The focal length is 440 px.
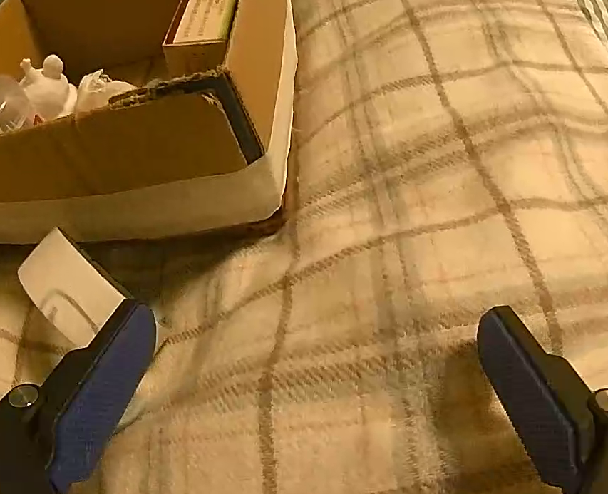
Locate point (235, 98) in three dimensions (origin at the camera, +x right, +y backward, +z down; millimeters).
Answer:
(-24, -147, -52)

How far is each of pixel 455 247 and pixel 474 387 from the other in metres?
0.05

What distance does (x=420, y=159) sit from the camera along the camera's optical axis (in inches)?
7.74

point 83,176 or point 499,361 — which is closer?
point 499,361

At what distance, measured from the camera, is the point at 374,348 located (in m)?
0.14

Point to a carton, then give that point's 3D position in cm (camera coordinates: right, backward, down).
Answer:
[209,6], at (-4.7, -18.3, -11.3)

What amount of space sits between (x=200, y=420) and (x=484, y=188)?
0.462 ft

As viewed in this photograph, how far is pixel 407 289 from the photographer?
145mm

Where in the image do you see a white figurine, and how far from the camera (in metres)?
[52,88], 0.256 metres

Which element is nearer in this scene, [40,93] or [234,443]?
[234,443]

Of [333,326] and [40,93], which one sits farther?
[40,93]

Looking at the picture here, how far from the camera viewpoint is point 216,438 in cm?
13.3

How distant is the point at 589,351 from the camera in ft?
0.38

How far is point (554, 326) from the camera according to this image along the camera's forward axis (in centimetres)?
12.2

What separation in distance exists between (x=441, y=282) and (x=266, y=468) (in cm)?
8.2

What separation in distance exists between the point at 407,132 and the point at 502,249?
0.09 metres

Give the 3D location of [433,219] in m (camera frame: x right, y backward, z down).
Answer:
(0.052, -0.171, -0.010)

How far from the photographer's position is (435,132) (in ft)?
0.66

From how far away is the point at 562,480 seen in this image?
0.208 ft
